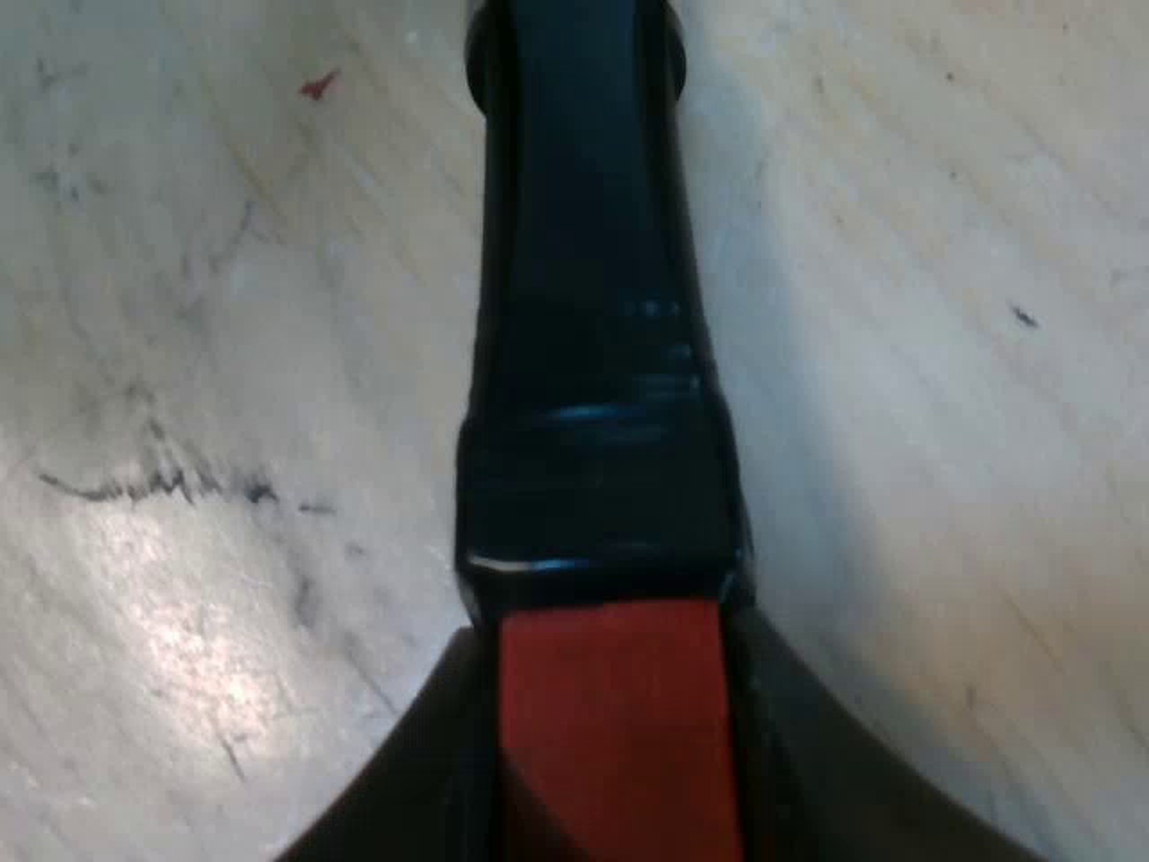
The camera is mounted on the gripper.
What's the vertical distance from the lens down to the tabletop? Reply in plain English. It's 14.4 centimetres up.
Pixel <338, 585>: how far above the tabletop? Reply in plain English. Its height is 0.0 centimetres.
